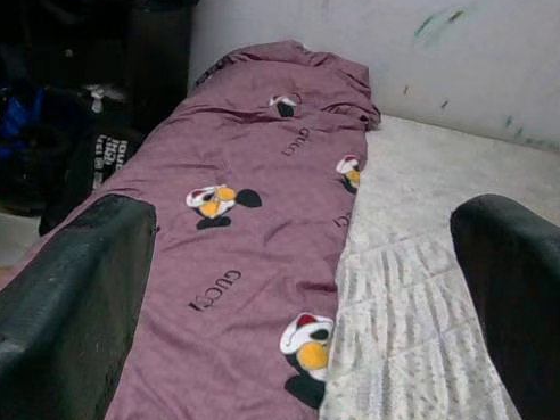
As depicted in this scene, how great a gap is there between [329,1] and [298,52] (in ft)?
0.518

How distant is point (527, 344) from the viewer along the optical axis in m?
0.079

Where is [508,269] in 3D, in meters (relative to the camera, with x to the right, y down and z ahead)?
(0.040, 0.010, 0.083)

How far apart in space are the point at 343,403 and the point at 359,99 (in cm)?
83.6

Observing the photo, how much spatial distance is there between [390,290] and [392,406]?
19.5 centimetres

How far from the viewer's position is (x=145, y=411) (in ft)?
1.458

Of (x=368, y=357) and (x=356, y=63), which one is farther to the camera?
(x=356, y=63)

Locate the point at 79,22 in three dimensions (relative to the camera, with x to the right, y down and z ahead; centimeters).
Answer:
(-44.3, -41.4, 98.5)

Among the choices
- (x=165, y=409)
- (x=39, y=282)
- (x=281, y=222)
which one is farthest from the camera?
(x=281, y=222)

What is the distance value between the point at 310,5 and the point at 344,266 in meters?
0.828

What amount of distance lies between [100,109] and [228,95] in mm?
329

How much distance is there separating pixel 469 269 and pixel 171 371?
0.448 meters

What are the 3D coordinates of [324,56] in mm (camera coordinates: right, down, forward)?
(123, -423, 1255)

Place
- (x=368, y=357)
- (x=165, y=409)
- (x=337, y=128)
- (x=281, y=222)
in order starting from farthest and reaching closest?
(x=337, y=128), (x=281, y=222), (x=368, y=357), (x=165, y=409)

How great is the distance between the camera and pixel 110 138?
3.719ft

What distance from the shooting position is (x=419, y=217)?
34.55 inches

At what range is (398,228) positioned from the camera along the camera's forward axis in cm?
83.5

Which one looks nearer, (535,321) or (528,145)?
(535,321)

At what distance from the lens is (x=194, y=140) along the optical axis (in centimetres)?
93.0

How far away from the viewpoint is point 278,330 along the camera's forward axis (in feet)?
1.844

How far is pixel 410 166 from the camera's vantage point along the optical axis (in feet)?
3.465

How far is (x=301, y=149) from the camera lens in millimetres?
977

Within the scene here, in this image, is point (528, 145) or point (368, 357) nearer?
point (368, 357)
